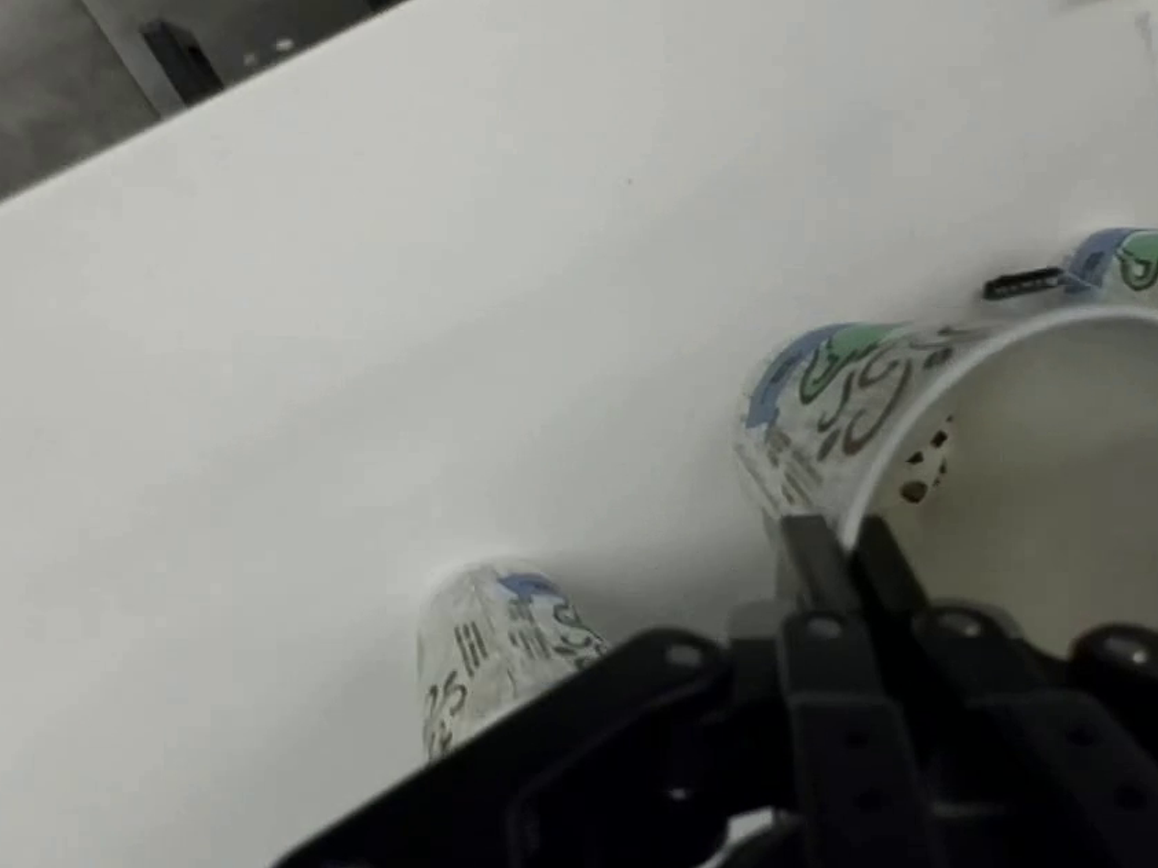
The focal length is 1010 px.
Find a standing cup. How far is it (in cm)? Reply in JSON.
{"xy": [498, 651], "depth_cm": 32.4}
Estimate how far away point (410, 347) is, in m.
0.352
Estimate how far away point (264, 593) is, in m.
0.367
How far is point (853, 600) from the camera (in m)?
0.137
